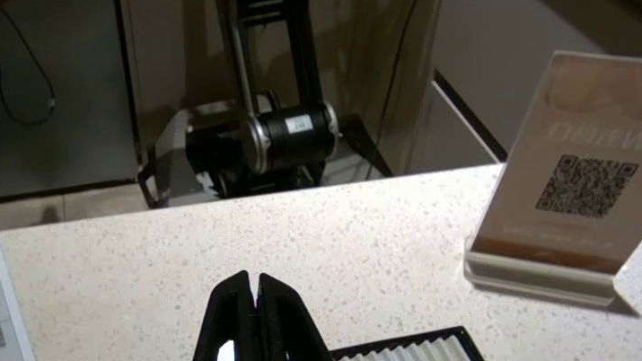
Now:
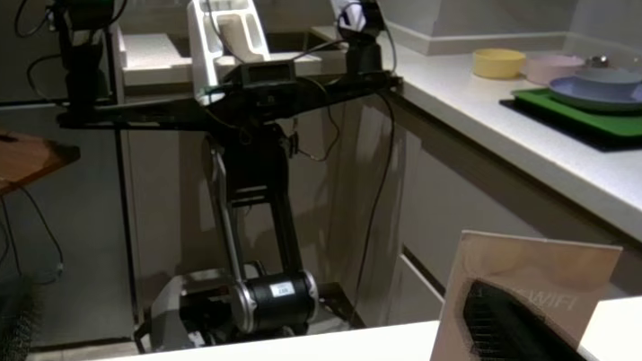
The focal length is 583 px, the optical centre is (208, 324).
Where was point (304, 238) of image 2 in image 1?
[324, 62]
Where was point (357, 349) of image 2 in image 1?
[397, 203]
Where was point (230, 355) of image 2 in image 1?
[248, 210]
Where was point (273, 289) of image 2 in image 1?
[289, 124]
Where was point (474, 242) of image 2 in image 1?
[572, 68]
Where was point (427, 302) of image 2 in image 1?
[458, 135]
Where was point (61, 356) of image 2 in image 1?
[63, 202]
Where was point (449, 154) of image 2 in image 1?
out of view
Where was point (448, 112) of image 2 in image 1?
out of view
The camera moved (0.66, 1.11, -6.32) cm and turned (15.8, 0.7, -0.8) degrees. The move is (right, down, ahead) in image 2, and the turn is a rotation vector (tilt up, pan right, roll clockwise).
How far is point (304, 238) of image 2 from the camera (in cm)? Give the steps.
Same point in image 1: (324, 62)
Lens distortion: small
Without the rotation = (324, 62) rotated by (-15.8, -0.7, 0.8) degrees = (310, 240)
Parallax in x = 310 − 304 = 6 px, too small to triangulate
Estimated depth ≈ 191.1 cm
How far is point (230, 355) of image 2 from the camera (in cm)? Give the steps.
Same point in image 1: (248, 210)
Lens distortion: small
Without the rotation = (248, 210) rotated by (-15.8, -0.7, 0.8) degrees = (241, 373)
Parallax in y = 373 − 355 = 18 px
Pixels from centre = 373 − 324 = 49 px
Depth = (focal length × move down − pixels from centre × move ahead) / parallax = (583 × 1.11 − 49 × (-6.32)) / 18 = (647.13 − (-309.68)) / 18 = 956.81 / 18 = 53.2 cm
